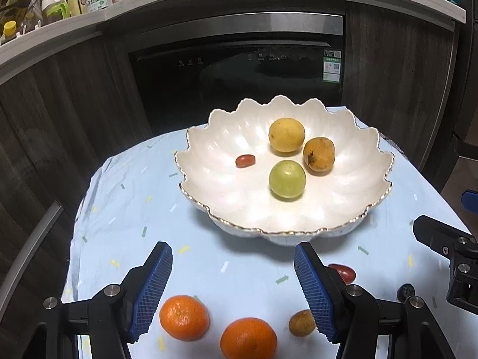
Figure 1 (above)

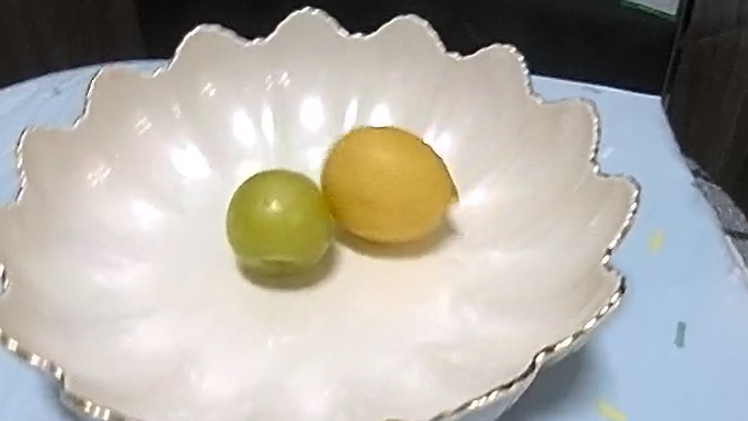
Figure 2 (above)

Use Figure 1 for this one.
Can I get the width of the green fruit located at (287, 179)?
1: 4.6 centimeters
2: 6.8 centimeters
1: 4.6 centimeters
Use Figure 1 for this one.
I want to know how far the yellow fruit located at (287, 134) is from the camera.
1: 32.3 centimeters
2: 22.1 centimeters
1: 32.3 centimeters
